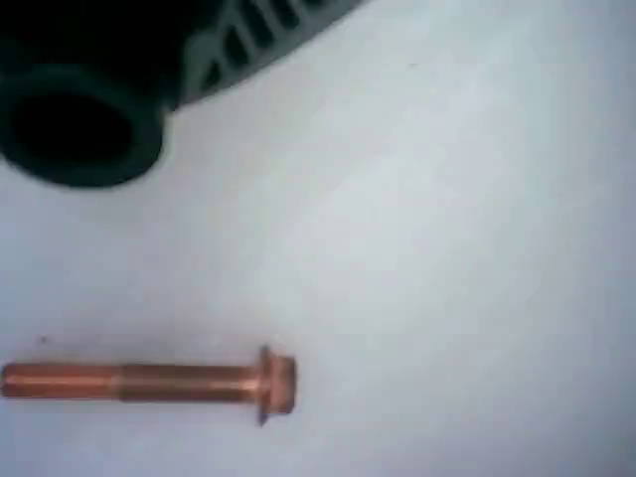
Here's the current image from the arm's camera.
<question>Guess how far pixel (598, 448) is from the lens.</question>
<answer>21.2cm.</answer>
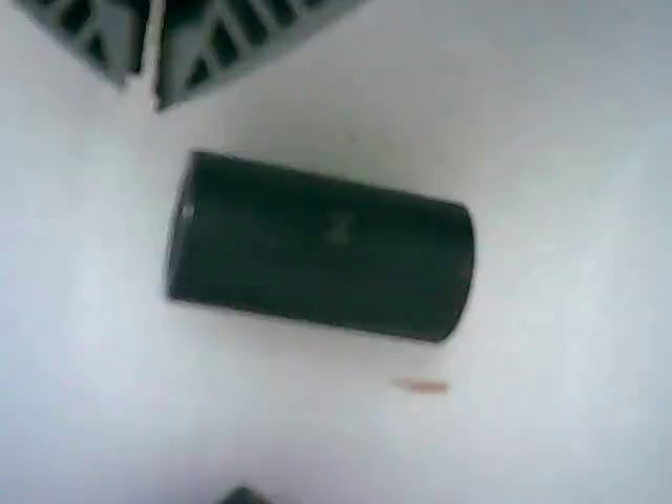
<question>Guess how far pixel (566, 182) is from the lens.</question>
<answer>16.3cm.</answer>
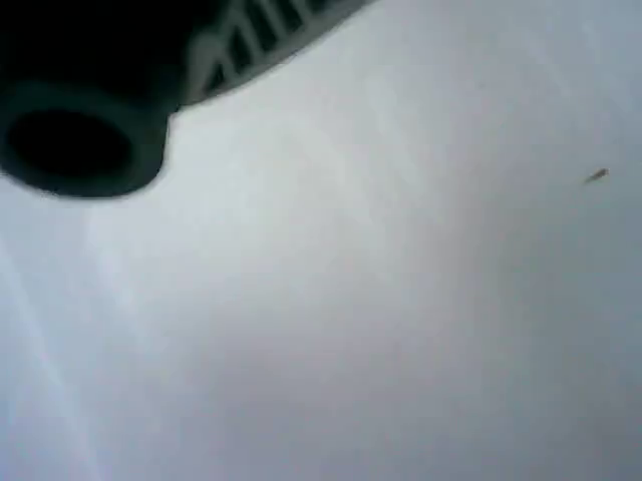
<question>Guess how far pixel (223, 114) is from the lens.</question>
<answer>19.6cm.</answer>
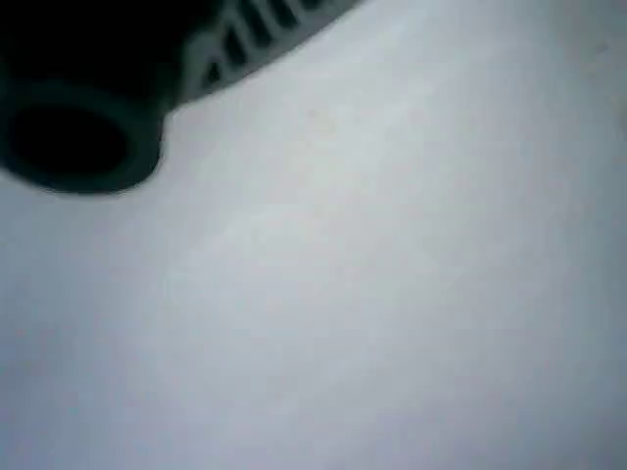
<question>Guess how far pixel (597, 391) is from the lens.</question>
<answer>20.1cm.</answer>
